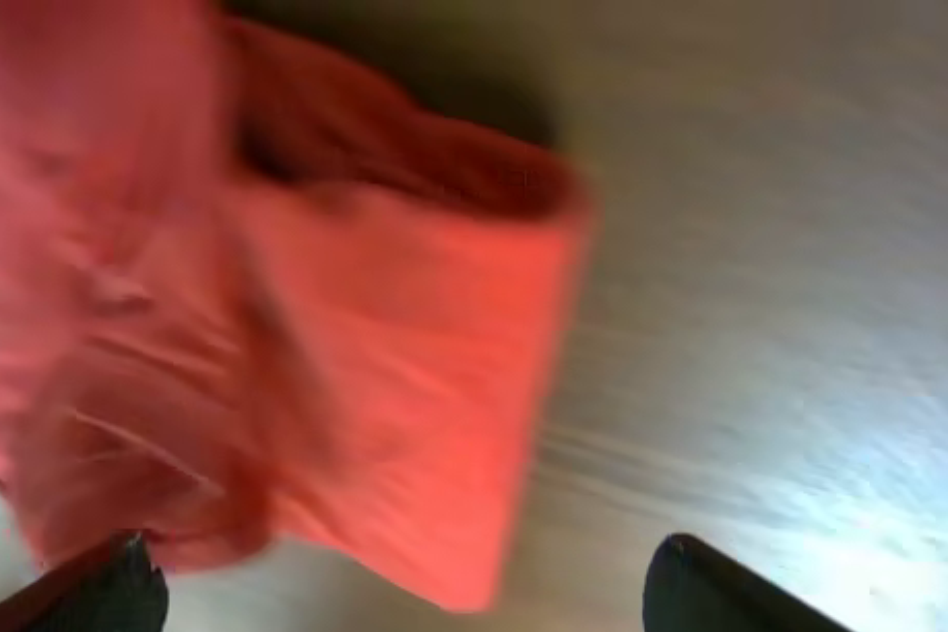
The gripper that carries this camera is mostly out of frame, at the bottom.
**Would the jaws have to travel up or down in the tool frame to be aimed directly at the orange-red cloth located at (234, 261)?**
Up

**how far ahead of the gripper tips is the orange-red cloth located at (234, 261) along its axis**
Roughly 101 millimetres

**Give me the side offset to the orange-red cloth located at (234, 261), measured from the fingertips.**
45 millimetres to the left

